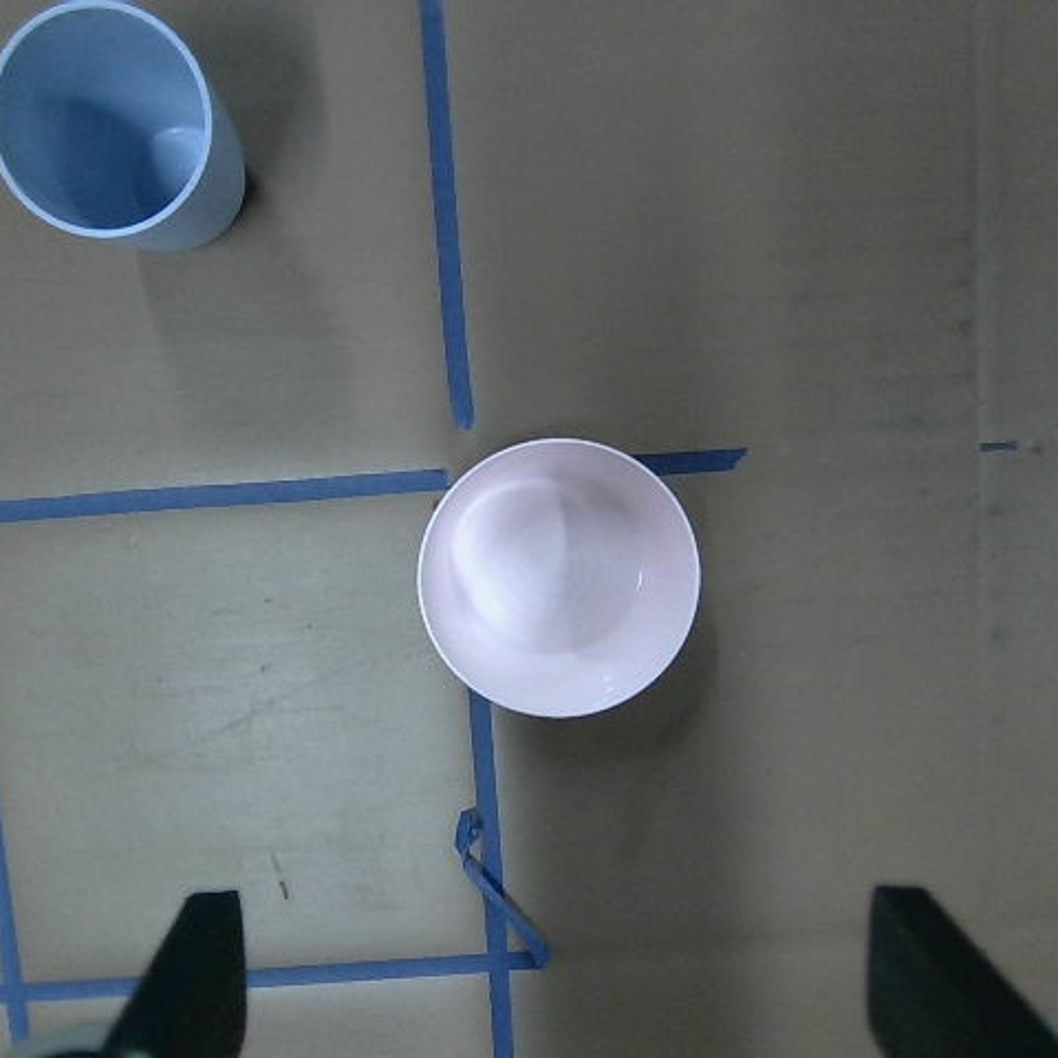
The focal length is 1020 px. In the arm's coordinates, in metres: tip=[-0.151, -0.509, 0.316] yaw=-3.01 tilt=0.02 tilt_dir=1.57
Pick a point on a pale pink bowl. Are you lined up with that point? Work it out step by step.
Pale pink bowl: at (560, 580)
Where the gripper would land: (511, 571)
Error right in the picture ≈ 0.023 m
Error up in the picture ≈ -0.004 m
Picture right, in the arm's axes = (cos(yaw), sin(yaw)) = (cos(-3.01), sin(-3.01)) = (-0.991, -0.131)
Picture up, in the arm's axes = (-sin(yaw), cos(yaw)) = (0.131, -0.991)
Move = error right × picture right + error up × picture up = 0.023 × (-0.991, -0.131) + (-0.004) × (0.131, -0.991) = (-0.023, 0.001) m
New position = tip + move = (-0.151, -0.509) + (-0.023, 0.001) = (-0.174, -0.508) m
Length of the move = √((-0.023)² + 0.001²) = 0.023 m
Lined up (within 0.02 m)? 0.023 ≥ 0.02, so no
